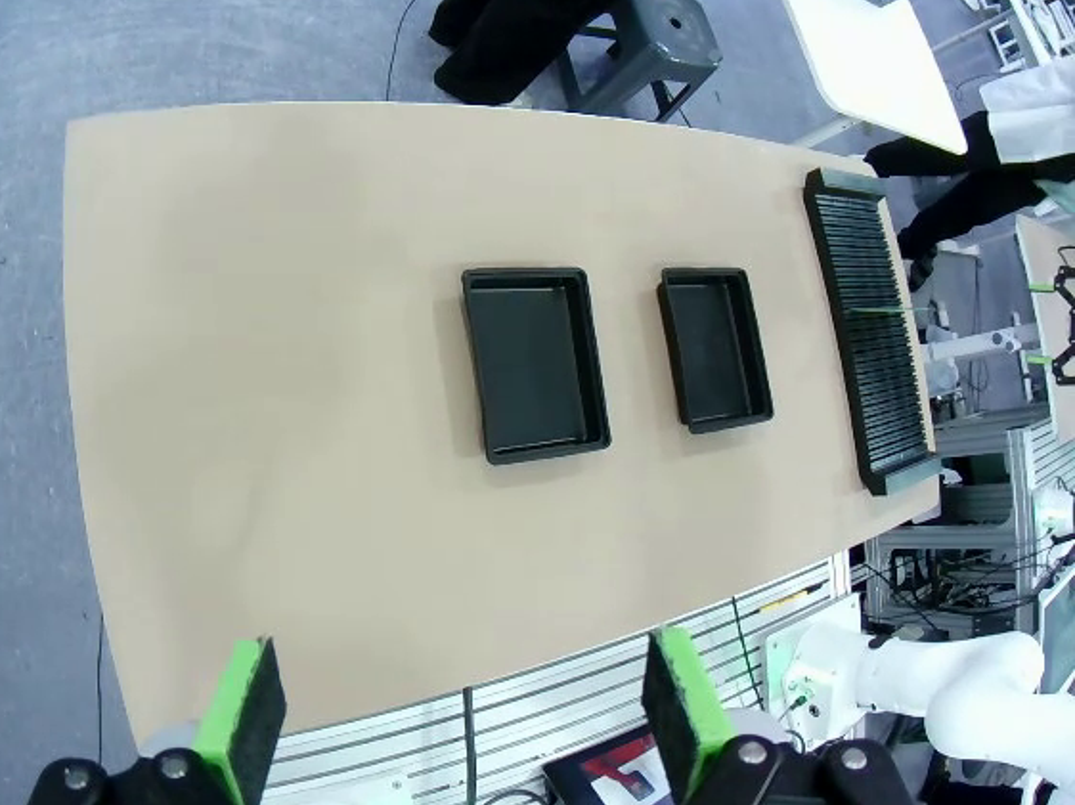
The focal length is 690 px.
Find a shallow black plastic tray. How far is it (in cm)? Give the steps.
Pixel: (528, 316)
Edges: (475, 369), (595, 352)
Size in pixels = √((595 - 475)² + (369 - 352)²) = 121 px
Actual size ≈ 12.8 cm
Distance = focal length · actual size / size in pixels = 690 · 12.8 / 121 = 73.0 cm
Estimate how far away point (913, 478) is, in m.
0.88
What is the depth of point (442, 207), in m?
0.67
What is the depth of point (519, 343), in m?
0.69
